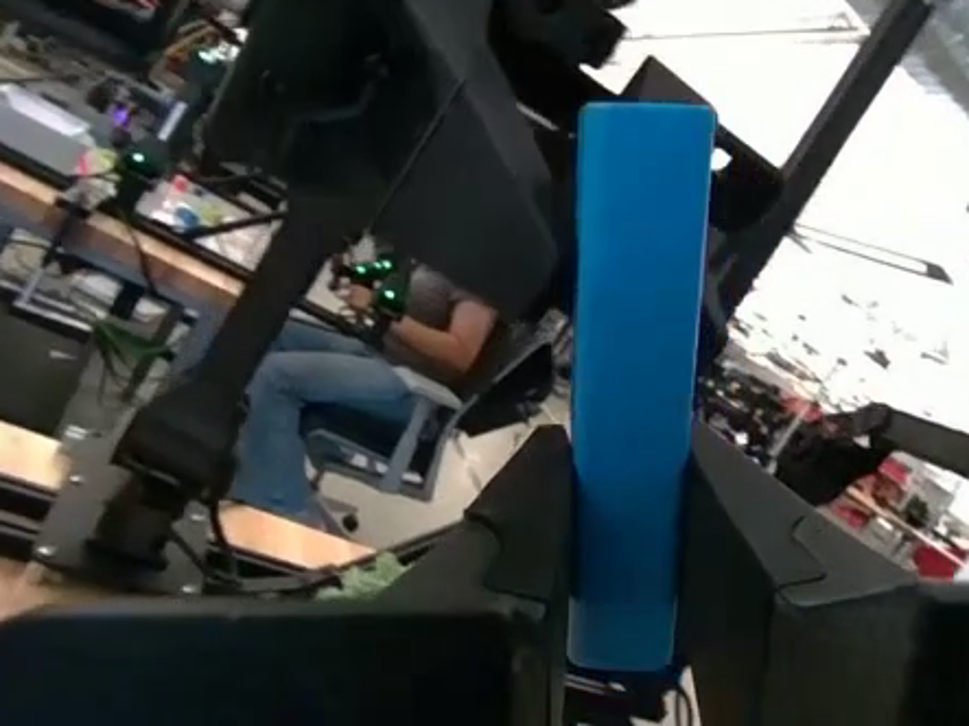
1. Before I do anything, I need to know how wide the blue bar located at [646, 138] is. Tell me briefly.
I'd estimate 0.6 inches.
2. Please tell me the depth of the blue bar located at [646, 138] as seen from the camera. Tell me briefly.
The blue bar located at [646, 138] sits about 3.2 inches away.
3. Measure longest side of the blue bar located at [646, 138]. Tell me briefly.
It measures roughly 2.8 inches.
